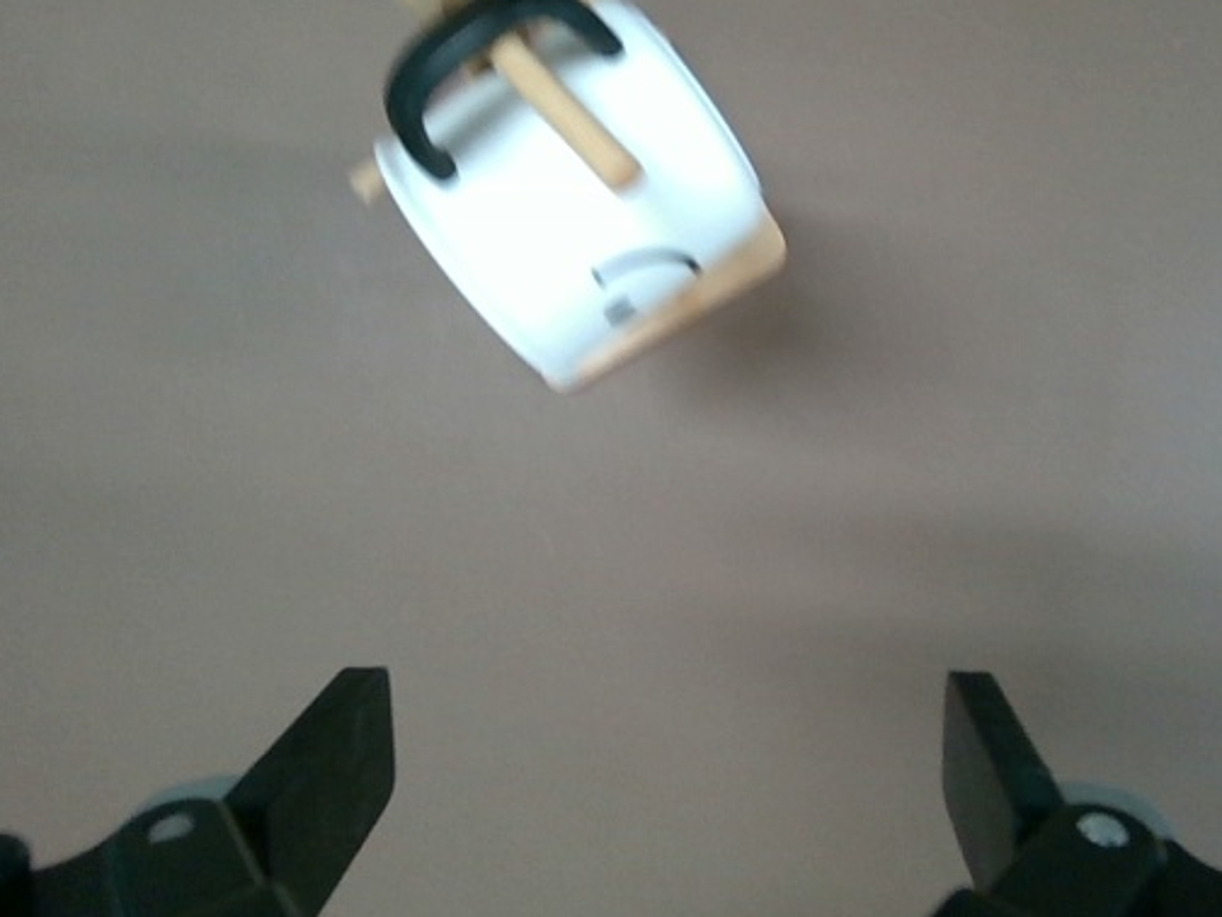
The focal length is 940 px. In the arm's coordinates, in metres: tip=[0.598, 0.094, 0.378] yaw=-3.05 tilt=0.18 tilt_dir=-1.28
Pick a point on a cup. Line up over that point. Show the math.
Cup: at (583, 221)
Spot straight below the gripper: (737, 529)
Gap right in the image ~ -0.033 m
Gap up in the image ~ 0.112 m
Image right, in the arm's axes = (cos(yaw), sin(yaw)) = (cos(-3.05), sin(-3.05)) = (-0.996, -0.091)
Image up, in the arm's axes = (-sin(yaw), cos(yaw)) = (0.091, -0.996)
Move = gap right * image right + gap up * image up = -0.033 * (-0.996, -0.091) + 0.112 * (0.091, -0.996) = (0.043, -0.109) m
Goal = tip + move = (0.598, 0.094) + (0.043, -0.109) = (0.641, -0.015) m
Distance to move = sqrt(0.043**2 + (-0.109)**2) = 0.117 m
Lined up before moving (within 0.02 m)? 0.117 >= 0.02, so no
